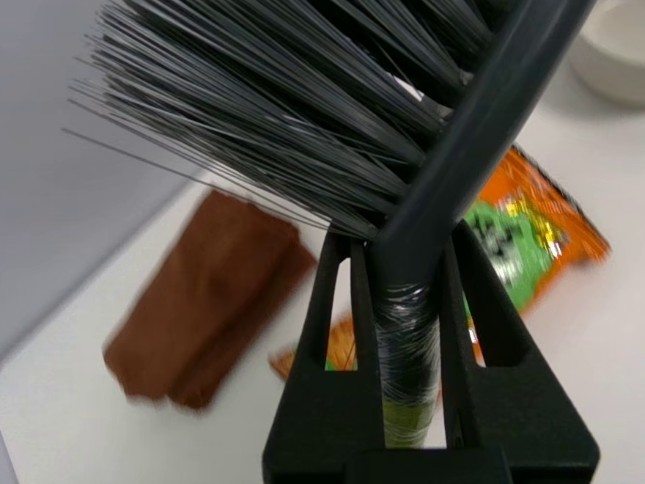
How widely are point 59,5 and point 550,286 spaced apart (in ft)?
1.156

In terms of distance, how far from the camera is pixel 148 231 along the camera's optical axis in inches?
17.54

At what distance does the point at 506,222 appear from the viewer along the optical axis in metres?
0.274

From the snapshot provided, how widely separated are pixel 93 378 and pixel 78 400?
21 mm

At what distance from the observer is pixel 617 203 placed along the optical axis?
294mm

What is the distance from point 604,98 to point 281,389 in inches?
12.30

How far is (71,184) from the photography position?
383 millimetres

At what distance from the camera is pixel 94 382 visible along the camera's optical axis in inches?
16.24

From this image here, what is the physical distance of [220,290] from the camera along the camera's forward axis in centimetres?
34.4

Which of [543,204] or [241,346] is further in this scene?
[241,346]

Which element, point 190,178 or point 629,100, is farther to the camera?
point 190,178

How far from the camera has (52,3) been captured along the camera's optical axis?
298mm

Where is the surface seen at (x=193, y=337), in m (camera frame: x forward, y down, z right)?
(0.339, 0.067, -0.089)

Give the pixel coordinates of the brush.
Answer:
(358, 97)

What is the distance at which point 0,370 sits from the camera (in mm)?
457

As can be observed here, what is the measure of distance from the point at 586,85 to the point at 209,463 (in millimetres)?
389

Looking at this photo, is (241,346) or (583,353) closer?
(583,353)

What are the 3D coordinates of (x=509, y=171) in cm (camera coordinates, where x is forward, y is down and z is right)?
(29.1, -4.5, 11.9)
